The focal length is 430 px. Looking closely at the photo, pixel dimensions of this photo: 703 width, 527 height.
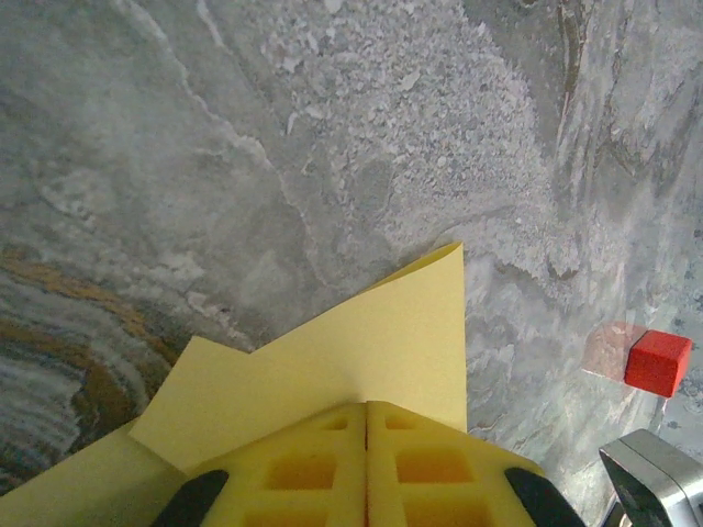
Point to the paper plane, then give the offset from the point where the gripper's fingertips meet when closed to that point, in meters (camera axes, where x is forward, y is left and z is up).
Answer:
(363, 340), offset (-0.004, 0.000, 0.019)

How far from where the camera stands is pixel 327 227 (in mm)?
79

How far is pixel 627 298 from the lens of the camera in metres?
0.28

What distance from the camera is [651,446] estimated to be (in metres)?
0.18

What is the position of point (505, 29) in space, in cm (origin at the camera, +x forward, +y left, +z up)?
(10.8, -3.8, 6.0)

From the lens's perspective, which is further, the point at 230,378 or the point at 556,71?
the point at 556,71

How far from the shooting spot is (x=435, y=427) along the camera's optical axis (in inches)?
2.99

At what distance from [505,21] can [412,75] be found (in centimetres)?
4.1

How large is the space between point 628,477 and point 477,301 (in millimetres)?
125

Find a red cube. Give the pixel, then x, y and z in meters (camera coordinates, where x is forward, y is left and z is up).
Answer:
[658,362], at (0.304, -0.215, -0.071)

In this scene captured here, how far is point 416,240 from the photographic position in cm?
9.9

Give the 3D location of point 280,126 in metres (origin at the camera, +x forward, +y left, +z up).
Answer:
(0.067, 0.012, 0.022)

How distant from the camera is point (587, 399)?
0.25m

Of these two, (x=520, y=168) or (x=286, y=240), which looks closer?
(x=286, y=240)

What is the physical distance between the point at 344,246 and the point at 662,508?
176 millimetres

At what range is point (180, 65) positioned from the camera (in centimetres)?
5.5

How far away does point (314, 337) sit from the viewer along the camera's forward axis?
0.08 m

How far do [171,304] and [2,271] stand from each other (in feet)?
0.06

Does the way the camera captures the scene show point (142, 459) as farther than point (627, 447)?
No
